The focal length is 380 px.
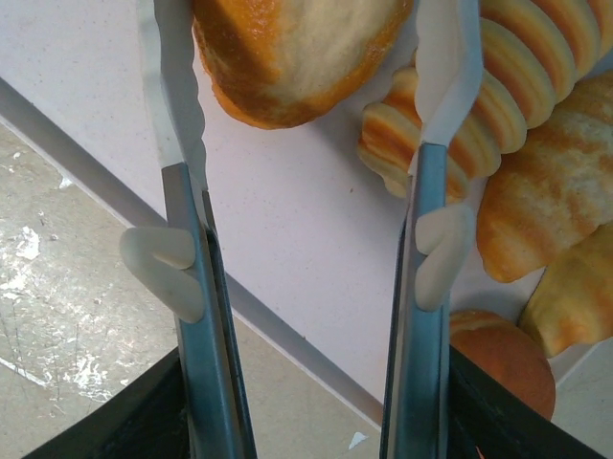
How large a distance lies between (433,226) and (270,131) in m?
0.124

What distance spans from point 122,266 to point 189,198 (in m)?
0.116

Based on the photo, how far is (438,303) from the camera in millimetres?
72

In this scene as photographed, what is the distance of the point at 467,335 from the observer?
0.206m

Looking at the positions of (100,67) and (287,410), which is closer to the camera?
(100,67)

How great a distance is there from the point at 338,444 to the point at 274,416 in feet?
0.162

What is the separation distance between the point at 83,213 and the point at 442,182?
0.159 metres

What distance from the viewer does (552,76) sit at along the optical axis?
0.551 ft

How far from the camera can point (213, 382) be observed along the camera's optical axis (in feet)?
0.234

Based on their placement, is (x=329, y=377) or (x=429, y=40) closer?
(x=429, y=40)

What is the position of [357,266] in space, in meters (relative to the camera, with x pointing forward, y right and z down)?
(0.208, 0.028, 0.022)

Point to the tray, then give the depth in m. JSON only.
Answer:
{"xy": [288, 249], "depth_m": 0.196}

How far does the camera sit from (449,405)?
0.079 meters

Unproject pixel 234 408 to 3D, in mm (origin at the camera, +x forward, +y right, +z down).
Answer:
(71, -14, 35)

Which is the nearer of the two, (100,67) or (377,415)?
(100,67)

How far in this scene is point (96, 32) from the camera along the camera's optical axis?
155 millimetres

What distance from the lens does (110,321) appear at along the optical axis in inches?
7.30

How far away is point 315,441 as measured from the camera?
23.1cm

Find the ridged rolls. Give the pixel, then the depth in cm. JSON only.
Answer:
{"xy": [517, 86], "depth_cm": 16.5}
